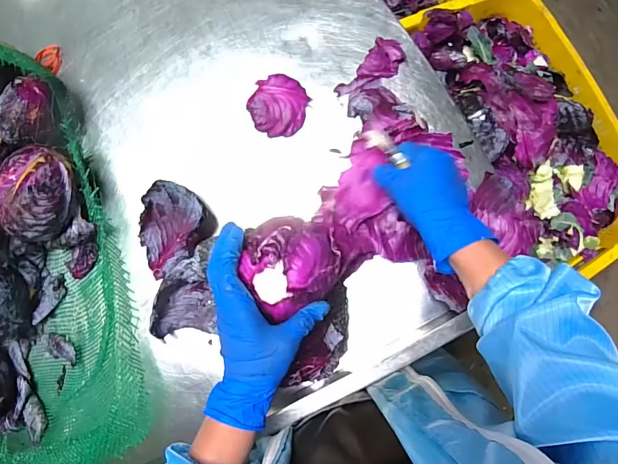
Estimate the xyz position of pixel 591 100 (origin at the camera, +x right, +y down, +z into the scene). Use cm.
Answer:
(57.5, -29.8, 72.0)

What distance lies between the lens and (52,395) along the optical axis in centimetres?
50.6

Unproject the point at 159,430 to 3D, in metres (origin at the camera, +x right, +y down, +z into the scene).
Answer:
(-0.206, 0.260, 0.506)

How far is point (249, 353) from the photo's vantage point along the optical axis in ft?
1.225

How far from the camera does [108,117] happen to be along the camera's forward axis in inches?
21.90

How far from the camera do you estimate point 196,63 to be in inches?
21.25

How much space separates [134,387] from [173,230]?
199 mm

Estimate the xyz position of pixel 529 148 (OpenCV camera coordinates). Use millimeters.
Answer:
(380, -157, 669)

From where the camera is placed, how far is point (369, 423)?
0.358 meters

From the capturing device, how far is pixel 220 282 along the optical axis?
0.387m

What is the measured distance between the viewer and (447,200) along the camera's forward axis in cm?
37.9

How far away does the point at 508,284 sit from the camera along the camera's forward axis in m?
0.318

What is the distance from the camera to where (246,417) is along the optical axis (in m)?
0.363

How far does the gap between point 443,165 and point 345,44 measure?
234mm
